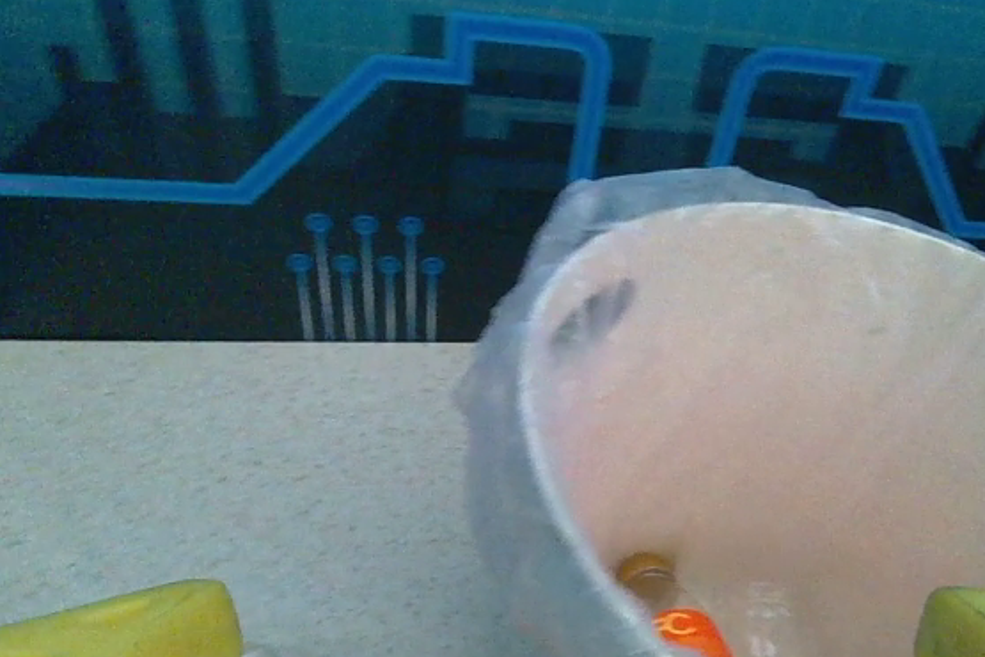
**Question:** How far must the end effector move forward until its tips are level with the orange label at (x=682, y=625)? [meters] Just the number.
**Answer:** 0.225

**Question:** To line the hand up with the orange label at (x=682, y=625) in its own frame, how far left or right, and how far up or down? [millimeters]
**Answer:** right by 63; down by 246

